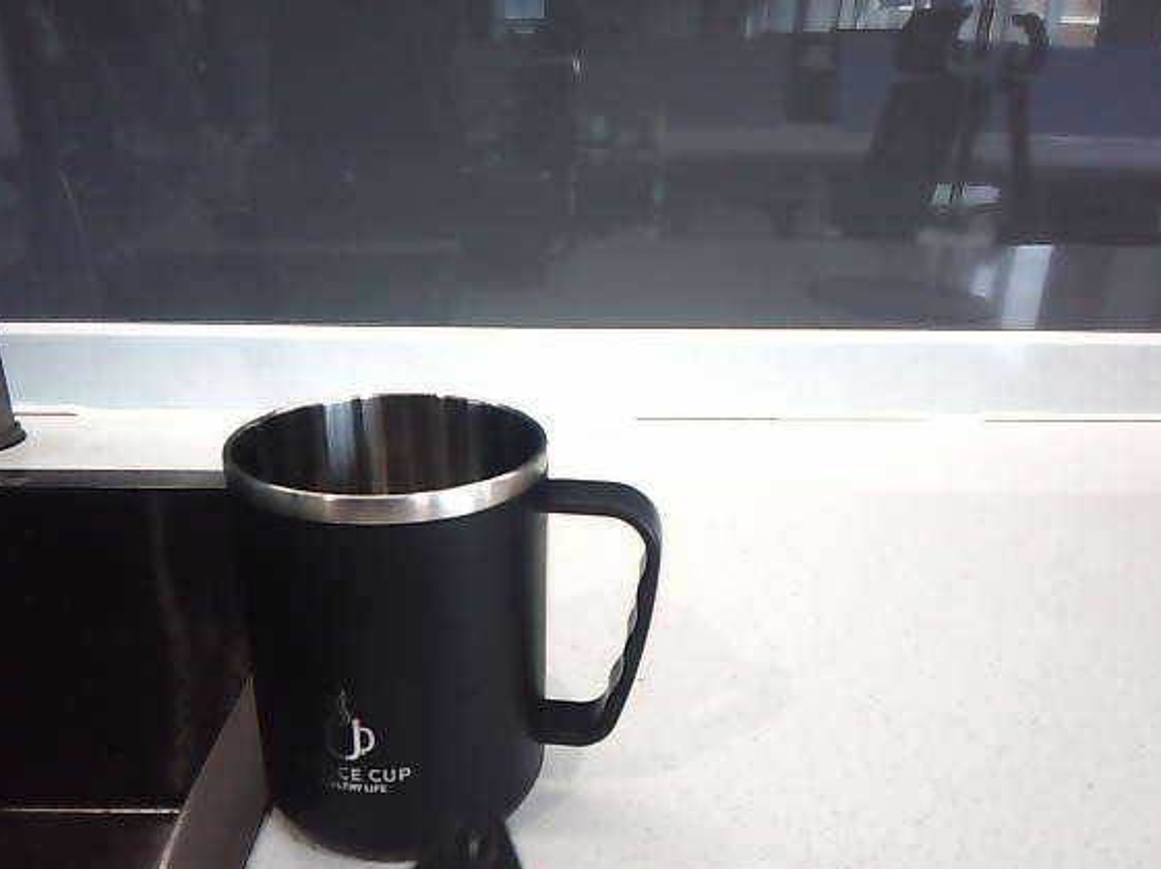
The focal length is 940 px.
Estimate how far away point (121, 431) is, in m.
0.57
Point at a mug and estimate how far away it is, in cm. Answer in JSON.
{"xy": [392, 623], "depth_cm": 22.4}
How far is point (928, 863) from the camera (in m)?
0.26
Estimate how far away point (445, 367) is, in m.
0.60
